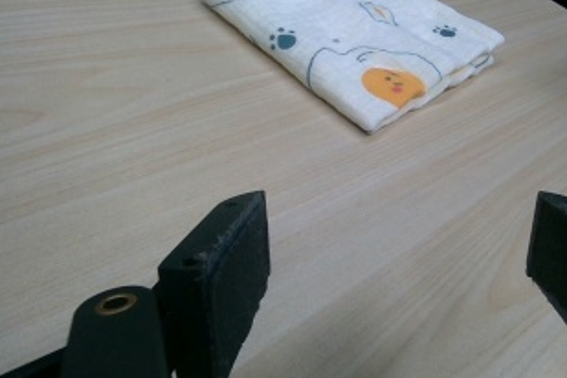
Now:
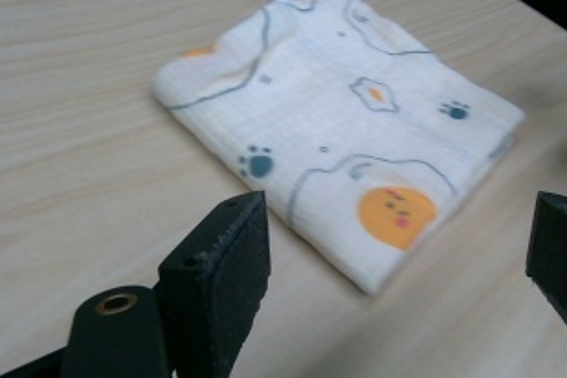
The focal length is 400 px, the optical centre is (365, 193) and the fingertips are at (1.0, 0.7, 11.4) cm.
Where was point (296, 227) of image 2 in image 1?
[312, 85]
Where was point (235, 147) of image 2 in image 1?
[267, 29]
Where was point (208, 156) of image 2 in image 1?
[244, 41]
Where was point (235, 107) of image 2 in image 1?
[267, 4]
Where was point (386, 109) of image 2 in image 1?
[388, 22]
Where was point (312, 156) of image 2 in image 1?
[327, 42]
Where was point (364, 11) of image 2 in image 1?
out of view
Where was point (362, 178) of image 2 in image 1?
[365, 61]
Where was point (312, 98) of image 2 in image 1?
[328, 7]
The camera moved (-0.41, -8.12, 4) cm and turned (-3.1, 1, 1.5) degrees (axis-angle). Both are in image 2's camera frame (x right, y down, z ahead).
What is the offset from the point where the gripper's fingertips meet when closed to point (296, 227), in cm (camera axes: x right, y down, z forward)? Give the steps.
In image 1: (312, 85)
Lens distortion: small
With the camera's turn undone = (312, 85) rotated by (3.1, -1, -1.5) degrees = (301, 63)
Shift in y = 63 − 227 = -164 px
Pixels from centre = 63 − 193 = -130 px
Depth = (focal length × move down − pixels from centre × move ahead) / shift = (400 × (-8.12) − (-130) × 4) / (-164) = (-3248 − (-520)) / (-164) = -2728 / (-164) = 16.6 cm
Right of the camera = (x − centre x) × depth / focal length = (296 − 365) × 16.6 / 400 = -2.9 cm
Down from the camera = (y − centre y) × depth / focal length = (227 − 193) × 16.6 / 400 = 1.4 cm
From the fingertips = (right, down, depth) − fingertips = (-2.9, 1.4, 16.6) − (1.0, 0.7, 11.4) = (-3.9, 0.7, 5.2) cm
Between the fingers? no
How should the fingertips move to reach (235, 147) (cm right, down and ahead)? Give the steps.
In image 1: (267, 29)
Lens distortion: small
With the camera's turn undone = (267, 29) rotated by (3.1, -1, -1.5) degrees = (252, 5)
Shift in y = 5 − 147 = -142 px
Pixels from centre = 5 − 193 = -188 px
Depth = (focal length × move down − pixels from centre × move ahead) / shift = (400 × (-8.12) − (-188) × 4) / (-142) = (-3248 − (-752)) / (-142) = -2496 / (-142) = 17.6 cm
Right of the camera = (x − centre x) × depth / focal length = (235 − 365) × 17.6 / 400 = -5.7 cm
Down from the camera = (y − centre y) × depth / focal length = (147 − 193) × 17.6 / 400 = -2.0 cm
From the fingertips = (right, down, depth) − fingertips = (-5.7, -2.0, 17.6) − (1.0, 0.7, 11.4) = (-6.7, -2.7, 6.2) cm
Between the fingers? no
